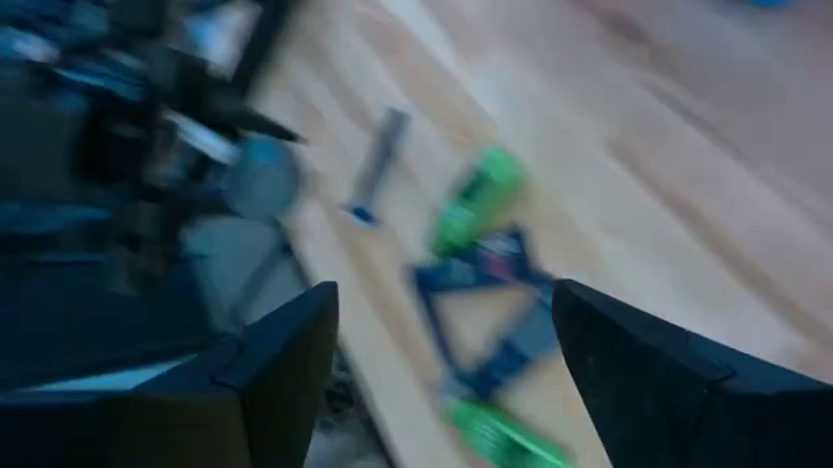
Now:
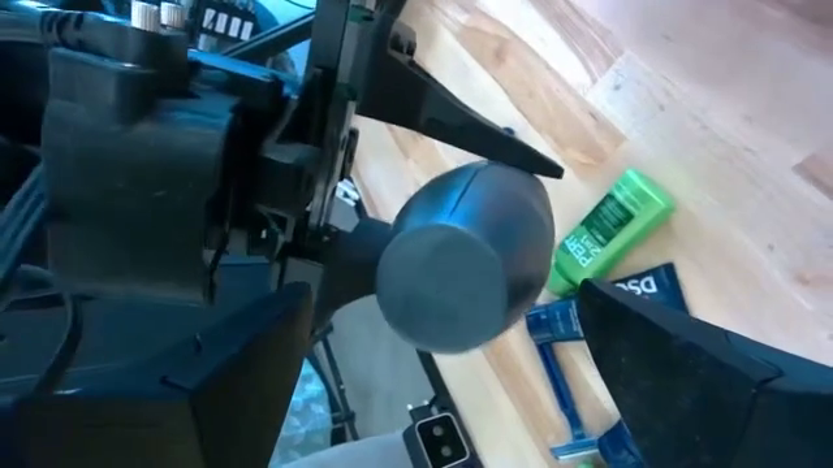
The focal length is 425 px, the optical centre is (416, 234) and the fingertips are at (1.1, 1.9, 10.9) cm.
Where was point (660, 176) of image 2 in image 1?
[515, 154]
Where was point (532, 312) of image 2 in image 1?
[420, 270]
